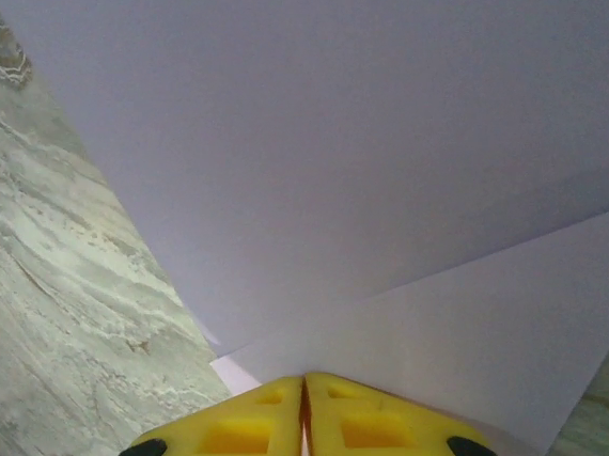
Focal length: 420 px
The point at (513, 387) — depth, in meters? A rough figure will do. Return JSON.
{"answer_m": 0.07}
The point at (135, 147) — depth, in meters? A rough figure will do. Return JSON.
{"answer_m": 0.10}
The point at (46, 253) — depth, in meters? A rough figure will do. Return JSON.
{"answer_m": 0.14}
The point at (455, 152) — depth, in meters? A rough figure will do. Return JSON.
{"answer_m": 0.06}
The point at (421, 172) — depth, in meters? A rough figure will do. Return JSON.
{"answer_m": 0.07}
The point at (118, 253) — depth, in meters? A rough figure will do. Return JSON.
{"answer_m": 0.12}
